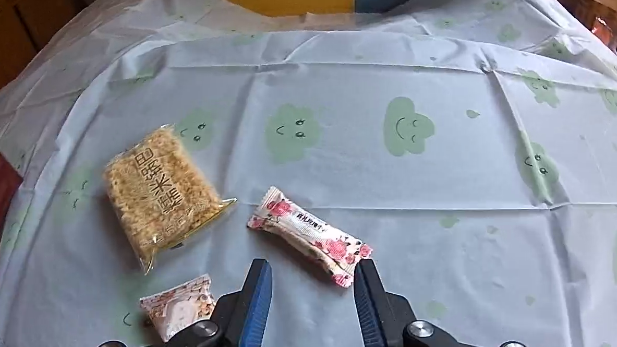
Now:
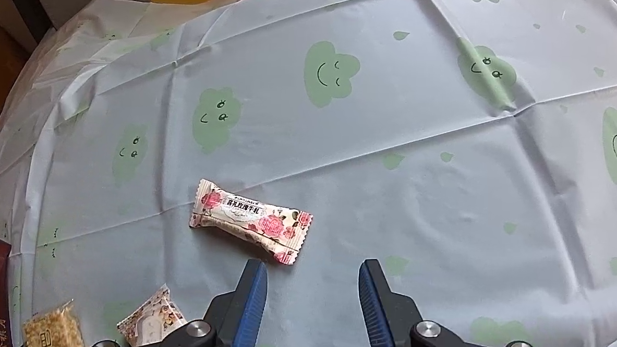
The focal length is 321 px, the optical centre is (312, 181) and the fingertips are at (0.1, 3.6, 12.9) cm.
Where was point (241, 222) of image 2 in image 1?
[308, 237]
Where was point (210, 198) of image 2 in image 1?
[279, 206]
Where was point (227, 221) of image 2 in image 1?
[294, 232]
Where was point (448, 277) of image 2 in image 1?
[475, 328]
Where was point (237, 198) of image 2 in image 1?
[307, 214]
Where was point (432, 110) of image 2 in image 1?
[487, 187]
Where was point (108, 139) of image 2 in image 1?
[169, 114]
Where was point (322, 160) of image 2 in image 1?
[388, 203]
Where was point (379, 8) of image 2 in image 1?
[457, 83]
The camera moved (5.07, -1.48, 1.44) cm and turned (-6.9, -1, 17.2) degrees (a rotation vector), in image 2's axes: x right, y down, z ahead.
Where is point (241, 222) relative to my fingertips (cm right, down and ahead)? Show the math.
Same point in image 1: (308, 237)
Lens distortion: small
Corrected for the turn = (308, 237) rotated by (6.9, 1, -17.2) degrees = (324, 196)
Disparity in x = 324 - 241 = 83 px
Pixels from centre = 324 - 312 = 12 px
Depth = (focal length × move right - pixels from centre × move ahead) / disparity = (321 × 5.07 - 12 × 1.44) / 83 = (1627.47 - 17.28) / 83 = 1610.19 / 83 = 19.4 cm
Right of the camera = (x - centre x) × depth / focal length = (241 - 312) × 19.4 / 321 = -4.3 cm
Down from the camera = (y - centre y) × depth / focal length = (222 - 181) × 19.4 / 321 = 2.5 cm
From the fingertips = (right, down, depth) - fingertips = (-4.3, 2.5, 19.4) - (0.1, 3.6, 12.9) = (-4.4, -1.1, 6.5) cm
If I closed now, would that point be between the fingertips? no
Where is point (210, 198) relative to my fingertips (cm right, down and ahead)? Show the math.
Same point in image 1: (279, 206)
Lens distortion: small
Corrected for the turn = (279, 206) rotated by (6.9, 1, -17.2) degrees = (288, 176)
Disparity in x = 288 - 210 = 78 px
Pixels from centre = 288 - 312 = -24 px
Depth = (focal length × move right - pixels from centre × move ahead) / disparity = (321 × 5.07 - (-24) × 1.44) / 78 = (1627.47 - (-34.56)) / 78 = 1662.03 / 78 = 21.3 cm
Right of the camera ≈ -7.0 cm
Down from the camera ≈ 1.1 cm
From the fingertips = (right, down, depth) - fingertips = (-7.0, 1.1, 21.3) - (0.1, 3.6, 12.9) = (-7.1, -2.5, 8.4) cm
If I closed now, would that point be between the fingertips? no
